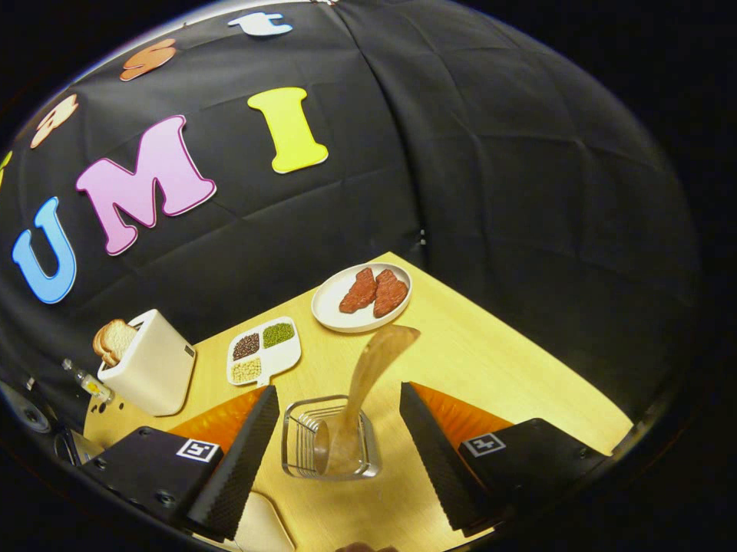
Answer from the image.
Which is further off, the plate at (x=334, y=310) or the point at (x=426, y=170)? the point at (x=426, y=170)
